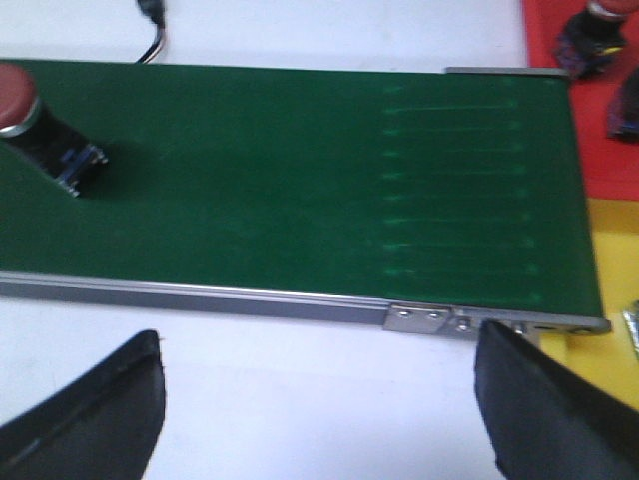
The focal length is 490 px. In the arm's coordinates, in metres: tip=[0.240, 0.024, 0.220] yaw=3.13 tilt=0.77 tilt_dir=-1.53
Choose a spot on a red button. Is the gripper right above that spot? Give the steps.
Red button: at (18, 94)
Going straight down, the gripper lands at: (348, 414)
Offset right in the picture ≈ -0.140 m
Offset up in the picture ≈ 0.131 m
Picture right, in the arm's axes = (cos(yaw), sin(yaw)) = (cos(3.13), sin(3.13)) = (-1.000, 0.012)
Picture up, in the arm's axes = (-sin(yaw), cos(yaw)) = (-0.012, -1.000)
Move = offset right × picture right + offset up × picture up = -0.140 × (-1.000, 0.012) + 0.131 × (-0.012, -1.000) = (0.138, -0.133) m
New position = tip + move = (0.240, 0.024) + (0.138, -0.133) = (0.378, -0.109) m
Distance to move = √(0.138² + (-0.133)²) = 0.192 m
Lined up (within 0.02 m)? 0.192 ≥ 0.02, so no
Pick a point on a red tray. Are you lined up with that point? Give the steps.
Red tray: at (609, 160)
Going straight down, the gripper lands at: (348, 414)
Offset right in the picture ≈ 0.197 m
Offset up in the picture ≈ 0.169 m
Picture right, in the arm's axes = (cos(yaw), sin(yaw)) = (cos(3.13), sin(3.13)) = (-1.000, 0.012)
Picture up, in the arm's axes = (-sin(yaw), cos(yaw)) = (-0.012, -1.000)
Move = offset right × picture right + offset up × picture up = 0.197 × (-1.000, 0.012) + 0.169 × (-0.012, -1.000) = (-0.199, -0.167) m
New position = tip + move = (0.240, 0.024) + (-0.199, -0.167) = (0.041, -0.143) m
Distance to move = √((-0.199)² + (-0.167)²) = 0.260 m
Lined up (within 0.02 m)? 0.260 ≥ 0.02, so no
